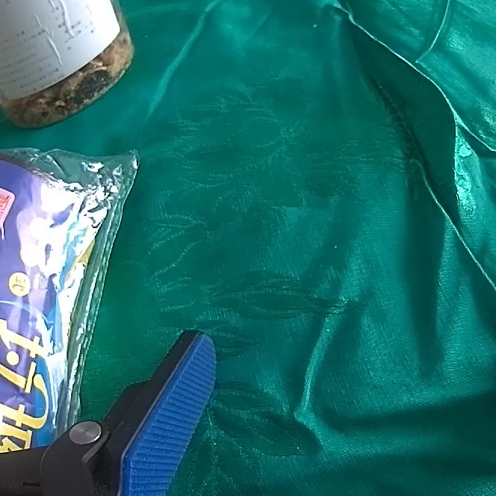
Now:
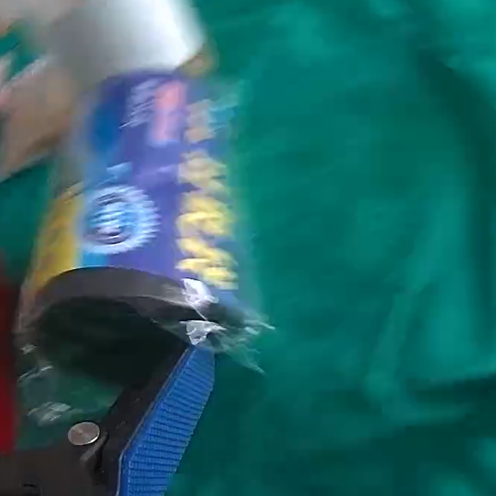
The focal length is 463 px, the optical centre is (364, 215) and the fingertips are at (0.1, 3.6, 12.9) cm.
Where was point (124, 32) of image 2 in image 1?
[40, 13]
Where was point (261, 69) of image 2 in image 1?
[183, 59]
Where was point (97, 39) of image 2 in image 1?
[12, 19]
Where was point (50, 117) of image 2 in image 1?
out of view
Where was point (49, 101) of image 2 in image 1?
out of view
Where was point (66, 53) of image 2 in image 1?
out of view
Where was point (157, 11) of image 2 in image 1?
out of view
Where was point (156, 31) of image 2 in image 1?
[75, 13]
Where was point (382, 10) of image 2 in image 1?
[318, 2]
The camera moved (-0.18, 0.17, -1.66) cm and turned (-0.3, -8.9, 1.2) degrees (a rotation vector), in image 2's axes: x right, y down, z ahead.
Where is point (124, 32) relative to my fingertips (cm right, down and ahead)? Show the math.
In image 1: (40, 13)
Lens distortion: too large to triangulate
Depth ≈ 17.6 cm
Right of the camera ≈ -10.8 cm
Down from the camera ≈ -8.2 cm
From the fingertips = (right, down, depth) - fingertips = (-10.8, -8.2, 17.6) - (0.1, 3.6, 12.9) = (-10.9, -11.8, 4.7) cm
Between the fingers? no
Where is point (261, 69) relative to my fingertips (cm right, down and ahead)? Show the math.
In image 1: (183, 59)
Lens distortion: too large to triangulate
Depth ≈ 22.6 cm
Right of the camera ≈ -5.3 cm
Down from the camera ≈ -7.6 cm
From the fingertips = (right, down, depth) - fingertips = (-5.3, -7.6, 22.6) - (0.1, 3.6, 12.9) = (-5.4, -11.2, 9.7) cm
Between the fingers? no
